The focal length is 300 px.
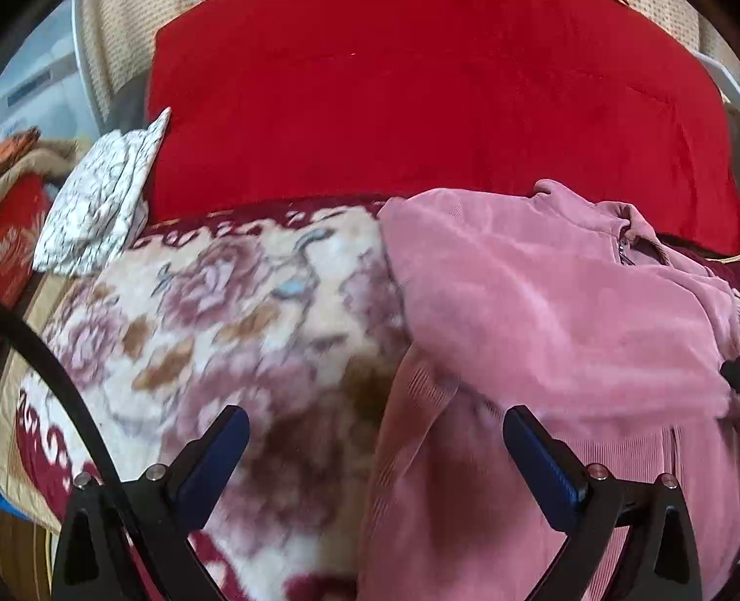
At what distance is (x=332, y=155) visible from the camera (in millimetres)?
431

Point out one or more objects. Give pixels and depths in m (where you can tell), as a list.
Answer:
- pink corduroy zip-up garment (547, 297): 0.181 m
- black cable (57, 367)
- large red cloth (423, 107): 0.393 m
- white patterned cloth (106, 190)
- floral blanket (219, 297): 0.263 m

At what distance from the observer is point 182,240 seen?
365mm

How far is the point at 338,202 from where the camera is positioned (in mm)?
369

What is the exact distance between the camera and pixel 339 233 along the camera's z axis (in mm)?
292

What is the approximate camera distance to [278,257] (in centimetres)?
28.8

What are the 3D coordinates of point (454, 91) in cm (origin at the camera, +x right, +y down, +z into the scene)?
(13.1, -33.3, 37.8)

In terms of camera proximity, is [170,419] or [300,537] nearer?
[300,537]

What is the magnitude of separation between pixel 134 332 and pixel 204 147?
15.61 inches

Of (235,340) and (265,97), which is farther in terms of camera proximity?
(265,97)

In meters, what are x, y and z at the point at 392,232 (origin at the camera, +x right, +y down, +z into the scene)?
(0.017, -0.054, 0.234)

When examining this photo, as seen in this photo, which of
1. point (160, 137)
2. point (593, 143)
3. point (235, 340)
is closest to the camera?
point (235, 340)

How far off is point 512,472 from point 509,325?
8.4cm

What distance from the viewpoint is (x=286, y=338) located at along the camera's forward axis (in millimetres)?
212

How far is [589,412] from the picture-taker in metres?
0.142

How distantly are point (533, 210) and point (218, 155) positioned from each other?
51.7 cm

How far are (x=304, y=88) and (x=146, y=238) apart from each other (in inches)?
14.35

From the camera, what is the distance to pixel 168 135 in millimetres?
453
